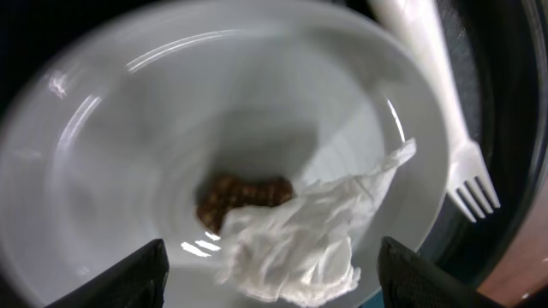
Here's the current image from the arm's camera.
(1) From the tips of the fingers, how far forward along the approach axis is the white plate at (259, 89), in centimeters?
Solution: 3.7 centimetres.
(2) how far left or right do the fingers have to go to be in line with the white plate at (259, 89)
In centimeters, please.
Solution: 0.5 centimetres left.
(3) Up or down, going by the wrist camera, to point the end effector at the white plate at (259, 89)?
Solution: Up.
